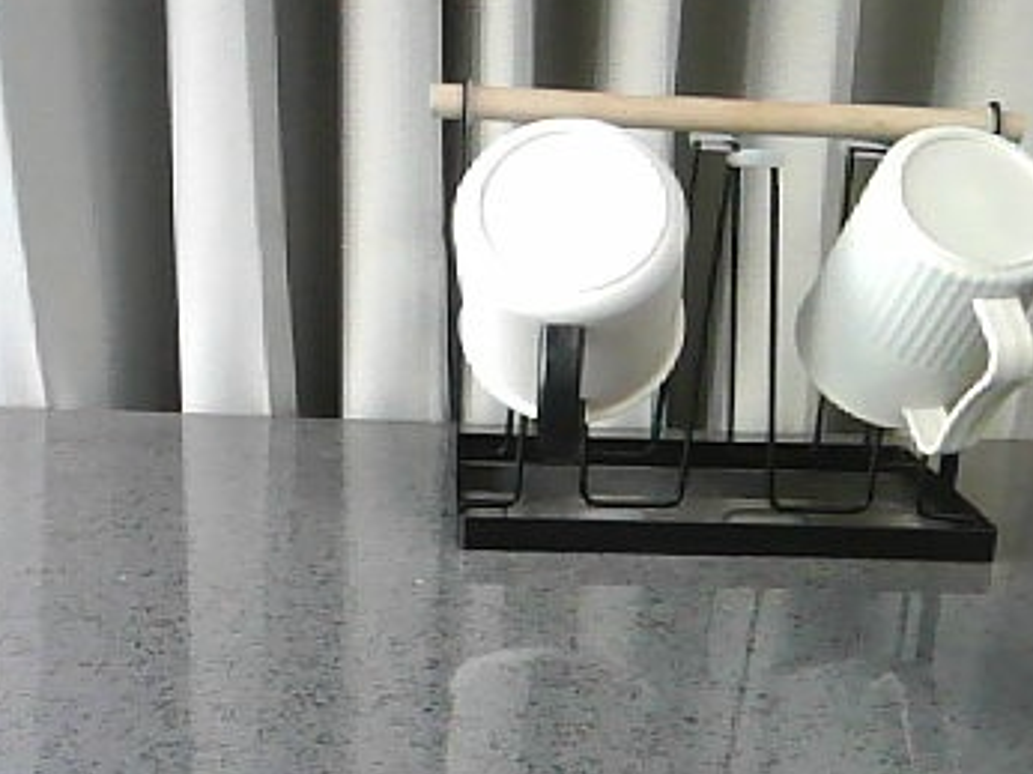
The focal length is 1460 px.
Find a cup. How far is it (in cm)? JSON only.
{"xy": [912, 330], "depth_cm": 55.4}
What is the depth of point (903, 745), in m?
0.45
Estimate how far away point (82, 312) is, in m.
0.76
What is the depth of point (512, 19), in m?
0.70
